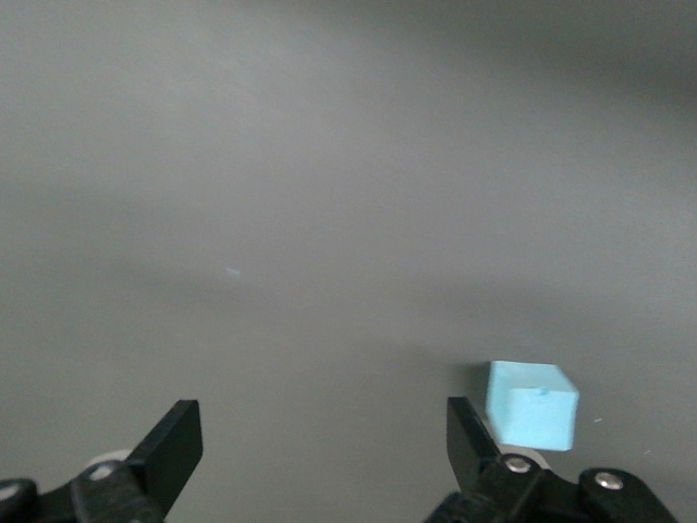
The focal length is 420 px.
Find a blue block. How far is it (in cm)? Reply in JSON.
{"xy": [530, 398], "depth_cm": 36.6}
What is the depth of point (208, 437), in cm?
47.5
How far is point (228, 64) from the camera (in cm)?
39.0
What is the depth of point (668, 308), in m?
0.40
